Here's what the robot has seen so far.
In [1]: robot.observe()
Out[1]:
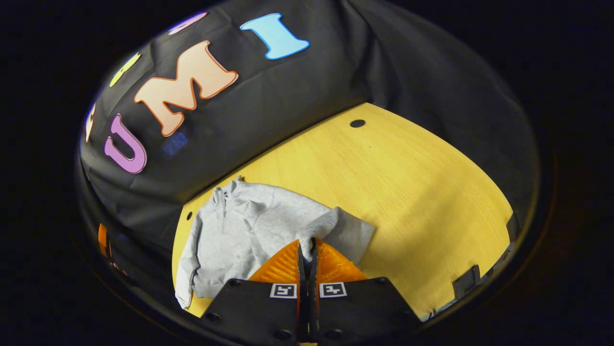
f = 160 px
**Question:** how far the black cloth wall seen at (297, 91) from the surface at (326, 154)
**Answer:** Taking depth into account, the black cloth wall seen at (297, 91) and the surface at (326, 154) are 29.5 centimeters apart.

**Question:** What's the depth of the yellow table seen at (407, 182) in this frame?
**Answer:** The distance between the camera and the yellow table seen at (407, 182) comes out to 28.2 centimeters.

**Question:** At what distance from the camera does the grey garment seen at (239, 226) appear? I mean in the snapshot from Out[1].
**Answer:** The distance between the lens and the grey garment seen at (239, 226) is 37.2 centimeters.

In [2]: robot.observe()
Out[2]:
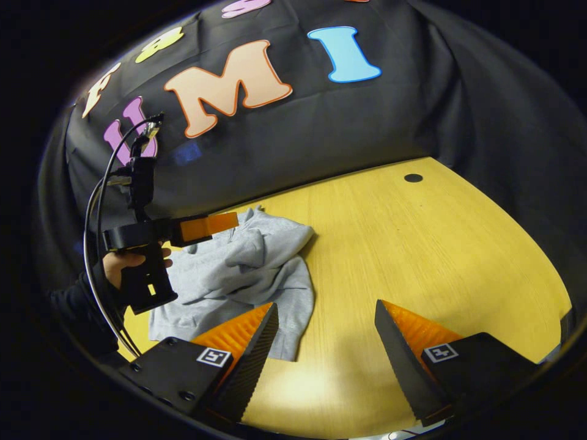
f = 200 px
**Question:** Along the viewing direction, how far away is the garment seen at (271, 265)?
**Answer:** The depth of the garment seen at (271, 265) is 34.5 centimeters.

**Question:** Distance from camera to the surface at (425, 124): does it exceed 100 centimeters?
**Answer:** no

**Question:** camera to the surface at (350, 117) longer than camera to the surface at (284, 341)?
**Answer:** yes

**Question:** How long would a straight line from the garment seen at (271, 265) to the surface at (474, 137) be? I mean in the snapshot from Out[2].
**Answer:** A straight line from the garment seen at (271, 265) to the surface at (474, 137) would be 87.2 centimeters long.

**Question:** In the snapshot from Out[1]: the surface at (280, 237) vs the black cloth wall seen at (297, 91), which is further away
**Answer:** Between the surface at (280, 237) and the black cloth wall seen at (297, 91), the object deeper in the scene is the black cloth wall seen at (297, 91).

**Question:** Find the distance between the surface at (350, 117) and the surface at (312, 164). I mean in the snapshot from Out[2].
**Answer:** The real-world distance between the surface at (350, 117) and the surface at (312, 164) is approximately 22.2 centimeters.

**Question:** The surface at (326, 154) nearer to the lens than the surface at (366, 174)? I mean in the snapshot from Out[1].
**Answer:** no

